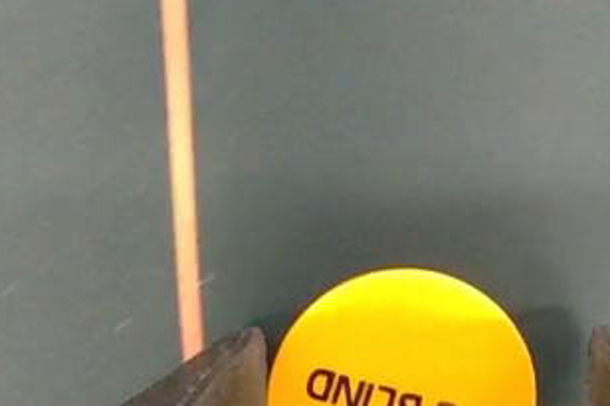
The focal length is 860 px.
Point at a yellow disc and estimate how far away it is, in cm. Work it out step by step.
Pixel: (403, 369)
Opposite edges: (270, 401), (535, 401)
Apparent size = 535 - 270 = 265 px
Physical size ≈ 4.4 cm
Distance from the camera = focal length · physical size / apparent size = 860 · 4.4 / 265 = 14.3 cm
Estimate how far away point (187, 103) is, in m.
0.14
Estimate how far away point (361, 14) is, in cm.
14.6
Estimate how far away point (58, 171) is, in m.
0.14
